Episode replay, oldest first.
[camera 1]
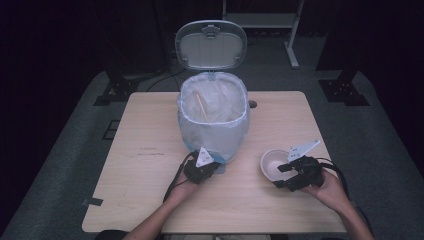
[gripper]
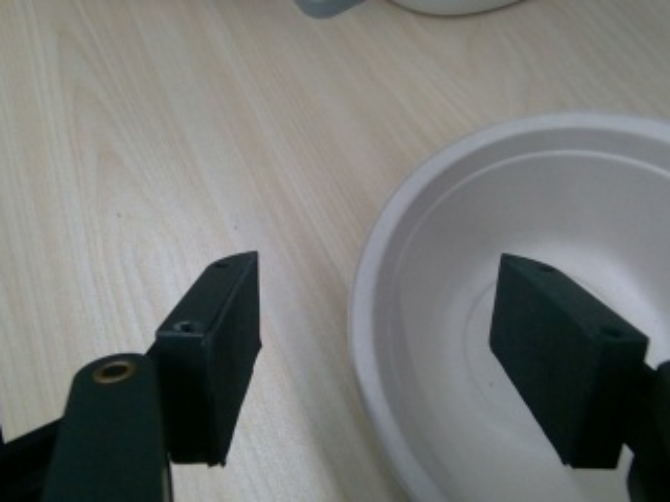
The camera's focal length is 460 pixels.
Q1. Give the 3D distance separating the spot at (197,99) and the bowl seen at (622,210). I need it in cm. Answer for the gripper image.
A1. 18.0 cm

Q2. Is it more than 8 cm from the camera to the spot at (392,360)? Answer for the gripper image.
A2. yes

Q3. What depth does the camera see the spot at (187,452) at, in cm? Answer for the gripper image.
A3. 7.3 cm

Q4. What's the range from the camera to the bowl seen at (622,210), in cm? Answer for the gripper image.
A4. 15.1 cm

